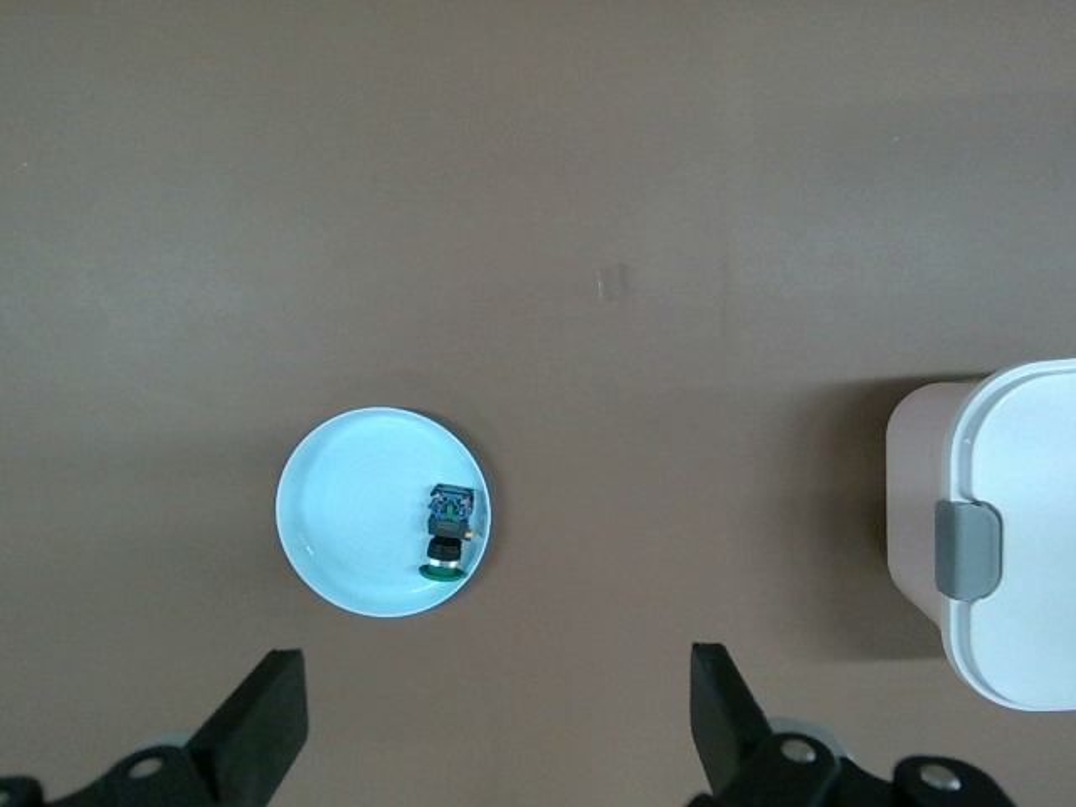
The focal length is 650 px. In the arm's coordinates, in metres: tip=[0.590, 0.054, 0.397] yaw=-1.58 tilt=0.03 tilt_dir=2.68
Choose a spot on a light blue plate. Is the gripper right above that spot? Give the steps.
Light blue plate: at (360, 478)
Going straight down, the gripper lands at: (538, 427)
Gap right in the image ≈ -0.158 m
Gap up in the image ≈ -0.042 m
Image right, in the arm's axes = (cos(yaw), sin(yaw)) = (cos(-1.58), sin(-1.58)) = (-0.009, -1.000)
Image up, in the arm's axes = (-sin(yaw), cos(yaw)) = (1.000, -0.009)
Move = gap right × image right + gap up × image up = -0.158 × (-0.009, -1.000) + (-0.042) × (1.000, -0.009) = (-0.041, 0.158) m
New position = tip + move = (0.590, 0.054) + (-0.041, 0.158) = (0.549, 0.212) m
Distance to move = √((-0.041)² + 0.158²) = 0.163 m
Lined up (within 0.02 m)? 0.163 ≥ 0.02, so no
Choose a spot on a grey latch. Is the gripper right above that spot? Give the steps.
Grey latch: at (965, 528)
Going straight down, the gripper lands at: (538, 427)
Gap right in the image ≈ 0.276 m
Gap up in the image ≈ -0.048 m
Image right, in the arm's axes = (cos(yaw), sin(yaw)) = (cos(-1.58), sin(-1.58)) = (-0.009, -1.000)
Image up, in the arm's axes = (-sin(yaw), cos(yaw)) = (1.000, -0.009)
Move = gap right × image right + gap up × image up = 0.276 × (-0.009, -1.000) + (-0.048) × (1.000, -0.009) = (-0.050, -0.276) m
New position = tip + move = (0.590, 0.054) + (-0.050, -0.276) = (0.540, -0.222) m
Distance to move = √((-0.050)² + (-0.276)²) = 0.280 m
Lined up (within 0.02 m)? 0.280 ≥ 0.02, so no
